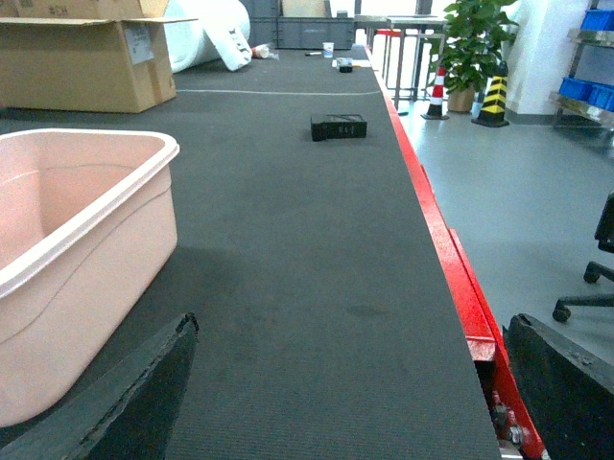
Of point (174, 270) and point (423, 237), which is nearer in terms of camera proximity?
point (174, 270)

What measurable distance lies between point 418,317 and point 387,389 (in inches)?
3.92

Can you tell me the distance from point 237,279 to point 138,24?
1.03 meters

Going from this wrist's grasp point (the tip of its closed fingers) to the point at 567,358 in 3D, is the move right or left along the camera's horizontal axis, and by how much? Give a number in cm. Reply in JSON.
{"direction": "right", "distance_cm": 4.3}

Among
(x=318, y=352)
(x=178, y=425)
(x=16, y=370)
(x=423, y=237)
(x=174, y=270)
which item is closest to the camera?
(x=16, y=370)

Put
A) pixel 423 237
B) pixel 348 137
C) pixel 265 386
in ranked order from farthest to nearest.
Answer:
pixel 348 137 → pixel 423 237 → pixel 265 386

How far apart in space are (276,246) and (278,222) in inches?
2.70

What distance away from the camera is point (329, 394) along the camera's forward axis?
1.072 feet

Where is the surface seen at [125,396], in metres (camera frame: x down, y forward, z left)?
(0.030, 0.074, 0.036)

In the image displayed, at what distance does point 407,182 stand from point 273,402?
1.683ft

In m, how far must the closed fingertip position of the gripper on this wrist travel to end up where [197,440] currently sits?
0.25

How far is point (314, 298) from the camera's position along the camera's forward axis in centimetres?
43.1

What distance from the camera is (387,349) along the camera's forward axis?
0.37 meters

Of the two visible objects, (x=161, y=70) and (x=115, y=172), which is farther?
(x=161, y=70)

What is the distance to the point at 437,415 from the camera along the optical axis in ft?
1.02

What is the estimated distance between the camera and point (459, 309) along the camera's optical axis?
0.42m

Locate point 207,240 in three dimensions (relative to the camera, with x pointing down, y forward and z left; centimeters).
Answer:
(0.1, 54.0, 14.6)

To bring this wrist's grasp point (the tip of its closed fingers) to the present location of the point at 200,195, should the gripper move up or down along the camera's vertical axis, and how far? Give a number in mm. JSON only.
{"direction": "up", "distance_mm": 100}

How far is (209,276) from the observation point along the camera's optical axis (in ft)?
1.53

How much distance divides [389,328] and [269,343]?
12.1cm

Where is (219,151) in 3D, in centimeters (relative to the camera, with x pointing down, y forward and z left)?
(-19.7, 87.0, 21.0)

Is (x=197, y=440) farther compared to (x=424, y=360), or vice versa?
(x=424, y=360)

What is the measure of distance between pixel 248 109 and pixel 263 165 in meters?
0.49

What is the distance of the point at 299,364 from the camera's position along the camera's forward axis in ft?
1.16

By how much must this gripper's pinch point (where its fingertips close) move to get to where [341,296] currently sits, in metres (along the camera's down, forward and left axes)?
(0.042, 0.334, -0.023)

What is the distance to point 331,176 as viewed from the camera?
0.74 m

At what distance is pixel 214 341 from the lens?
37.7 cm
